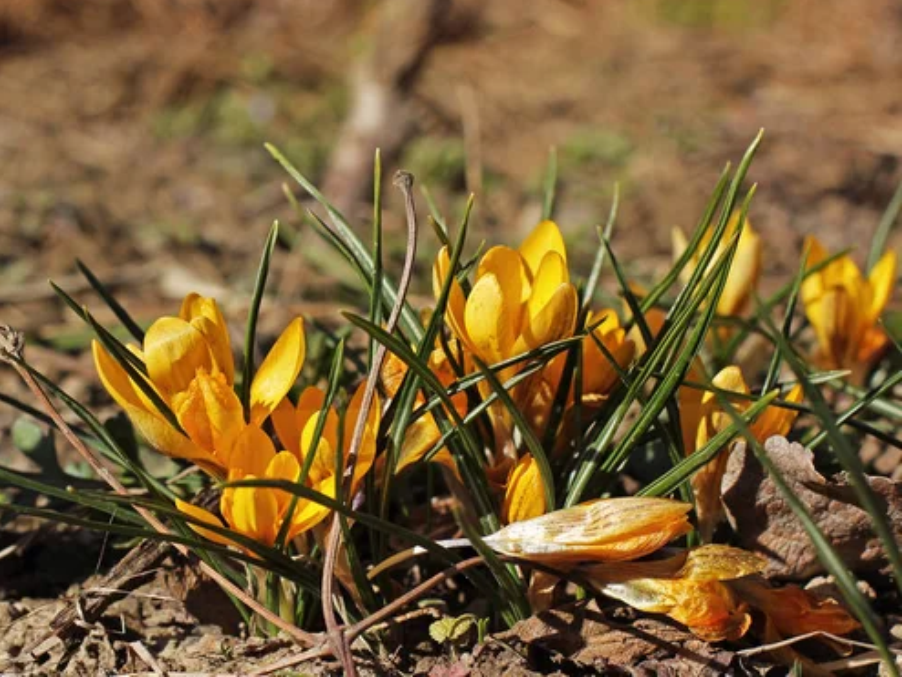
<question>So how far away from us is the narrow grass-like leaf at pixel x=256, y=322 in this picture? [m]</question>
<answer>Roughly 0.388 metres from the viewpoint.</answer>
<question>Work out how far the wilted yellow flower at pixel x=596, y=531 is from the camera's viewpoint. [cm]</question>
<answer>Roughly 34.6 centimetres.</answer>
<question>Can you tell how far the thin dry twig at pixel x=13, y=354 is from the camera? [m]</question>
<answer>0.359 metres from the camera.</answer>
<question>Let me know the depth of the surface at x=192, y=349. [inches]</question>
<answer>14.2 inches or so.</answer>
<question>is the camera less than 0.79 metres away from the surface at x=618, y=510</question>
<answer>Yes</answer>
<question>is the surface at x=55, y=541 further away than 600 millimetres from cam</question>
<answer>No</answer>
